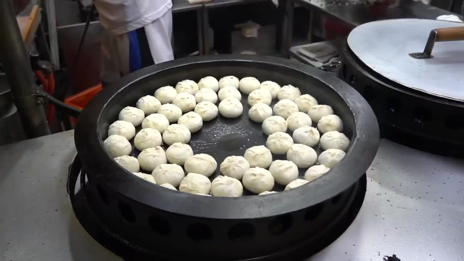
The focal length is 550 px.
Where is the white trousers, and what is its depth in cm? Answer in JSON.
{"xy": [122, 48], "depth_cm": 200.9}
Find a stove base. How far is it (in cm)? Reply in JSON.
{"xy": [147, 255], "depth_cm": 116.5}
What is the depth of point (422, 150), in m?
1.37
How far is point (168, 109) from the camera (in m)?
1.46
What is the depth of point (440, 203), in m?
1.26
